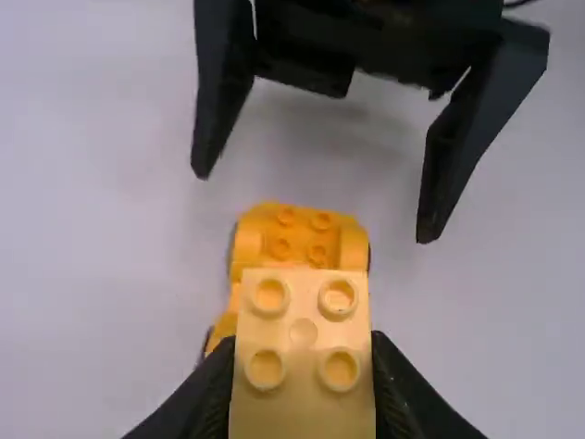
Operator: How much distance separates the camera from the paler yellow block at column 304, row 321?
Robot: Roughly 87 mm.
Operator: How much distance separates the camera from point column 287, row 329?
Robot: Roughly 86 mm.
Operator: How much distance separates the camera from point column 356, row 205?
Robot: Roughly 197 mm.
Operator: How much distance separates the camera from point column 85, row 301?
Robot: Roughly 161 mm.
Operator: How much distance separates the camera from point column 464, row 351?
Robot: Roughly 162 mm.
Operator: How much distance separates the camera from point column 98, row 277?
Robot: Roughly 167 mm.
